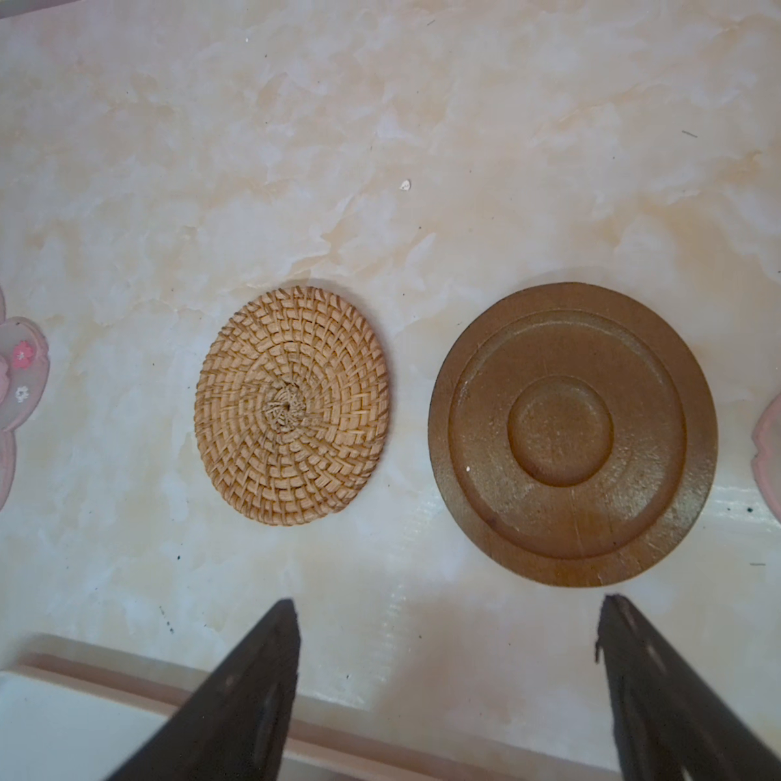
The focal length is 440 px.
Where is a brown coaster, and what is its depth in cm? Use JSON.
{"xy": [570, 405], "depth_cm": 17.4}
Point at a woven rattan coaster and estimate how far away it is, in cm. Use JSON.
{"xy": [293, 392], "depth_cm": 21.2}
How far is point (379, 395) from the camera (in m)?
0.199
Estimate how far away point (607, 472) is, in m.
0.166
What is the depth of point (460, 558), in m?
0.185
